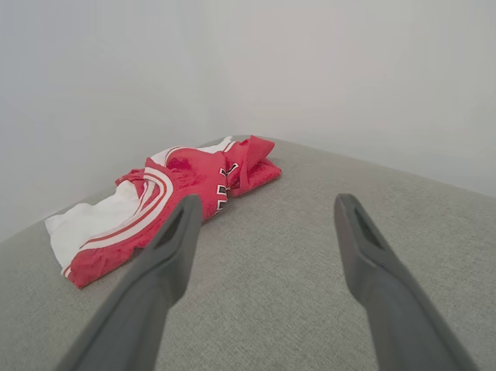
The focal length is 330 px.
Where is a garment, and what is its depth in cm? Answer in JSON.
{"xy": [99, 231], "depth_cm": 37.7}
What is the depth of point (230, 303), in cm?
26.6
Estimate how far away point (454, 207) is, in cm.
34.7
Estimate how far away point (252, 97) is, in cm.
79.4
